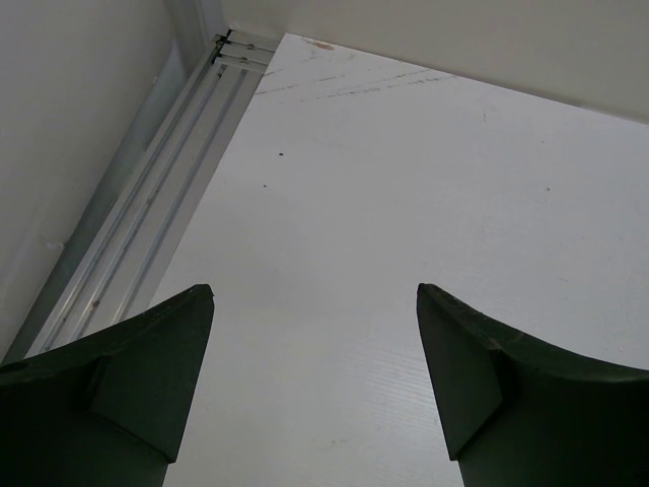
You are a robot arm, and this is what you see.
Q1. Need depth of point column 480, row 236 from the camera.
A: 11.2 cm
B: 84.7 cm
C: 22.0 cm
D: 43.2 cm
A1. D: 43.2 cm

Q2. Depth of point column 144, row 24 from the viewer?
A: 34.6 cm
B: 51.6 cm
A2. B: 51.6 cm

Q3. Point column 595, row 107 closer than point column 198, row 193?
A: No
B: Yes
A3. A: No

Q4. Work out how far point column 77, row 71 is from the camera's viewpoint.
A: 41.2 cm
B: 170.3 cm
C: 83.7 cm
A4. A: 41.2 cm

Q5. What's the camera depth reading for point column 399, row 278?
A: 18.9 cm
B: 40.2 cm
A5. B: 40.2 cm

